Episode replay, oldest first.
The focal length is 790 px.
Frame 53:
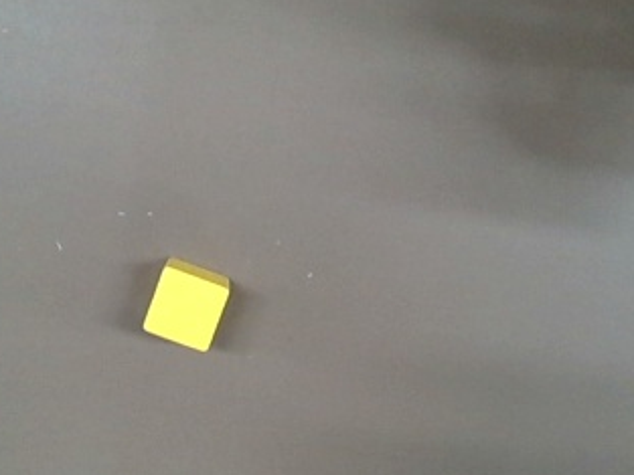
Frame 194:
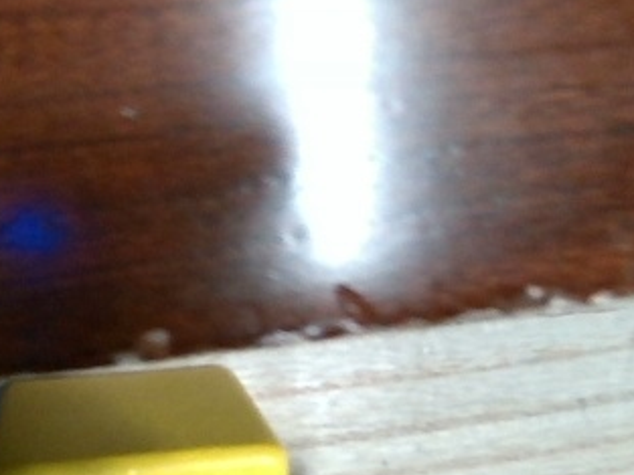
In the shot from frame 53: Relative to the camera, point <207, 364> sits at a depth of 61 cm.
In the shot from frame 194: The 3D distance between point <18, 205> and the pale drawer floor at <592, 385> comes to 16 cm.
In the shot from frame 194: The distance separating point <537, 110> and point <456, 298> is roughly 2 cm.
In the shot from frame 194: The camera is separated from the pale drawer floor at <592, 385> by 20 cm.
